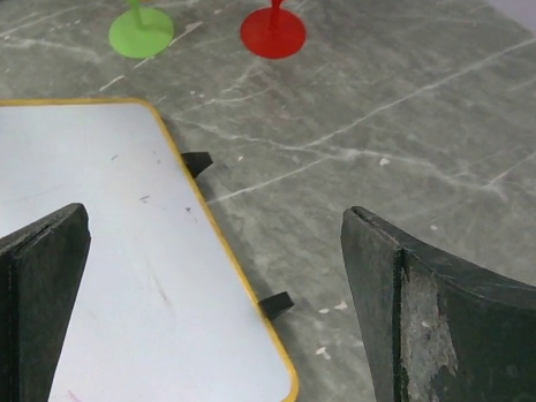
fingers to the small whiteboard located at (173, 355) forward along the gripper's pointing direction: 1 cm
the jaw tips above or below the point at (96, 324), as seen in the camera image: Above
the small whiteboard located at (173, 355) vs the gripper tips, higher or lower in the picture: Lower
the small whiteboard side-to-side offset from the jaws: Left: 4 cm
